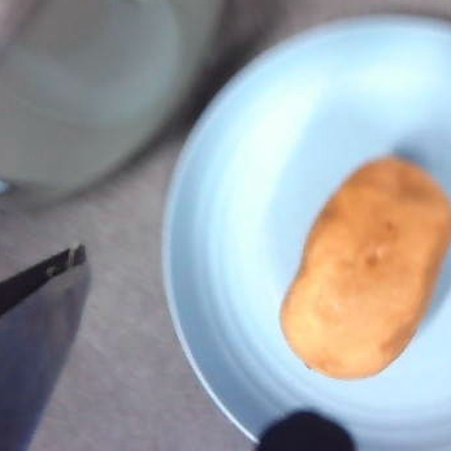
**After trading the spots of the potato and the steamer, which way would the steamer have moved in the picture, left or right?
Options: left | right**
right

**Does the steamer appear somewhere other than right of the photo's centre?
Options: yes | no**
yes

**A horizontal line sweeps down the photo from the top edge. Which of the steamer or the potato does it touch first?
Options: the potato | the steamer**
the steamer

